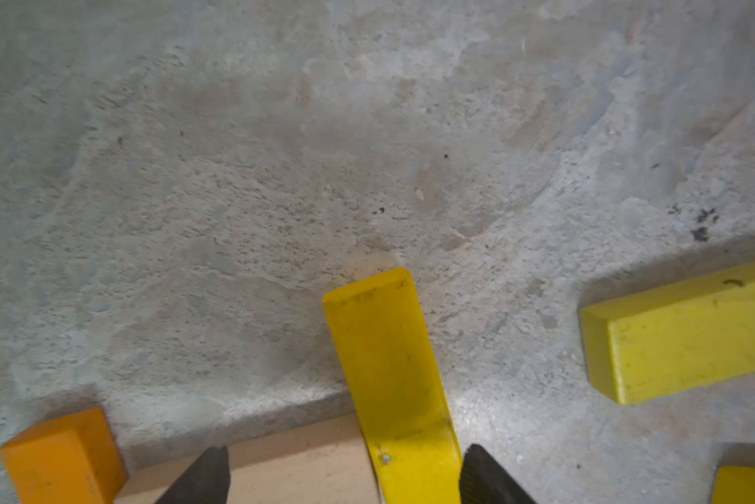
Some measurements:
camera range to the top yellow bar @ (715,327) (centimeters) = 11
left-right and up-down from the tool axis to the top yellow bar @ (715,327) (centimeters) = 12 to the right; 2 up
jaw tips to the orange bar @ (61,459) forward along the gripper's axis (centimeters) = 1
jaw alignment to the orange bar @ (61,459) (centimeters) = 9 to the left; 2 down
